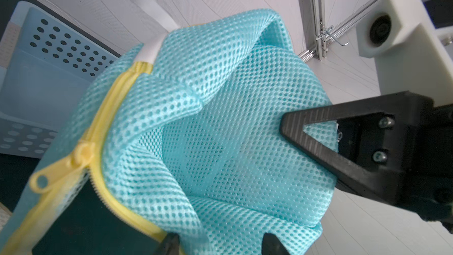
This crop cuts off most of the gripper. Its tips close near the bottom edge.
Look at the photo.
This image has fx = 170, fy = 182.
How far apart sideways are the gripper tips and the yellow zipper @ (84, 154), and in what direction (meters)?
left by 0.059 m
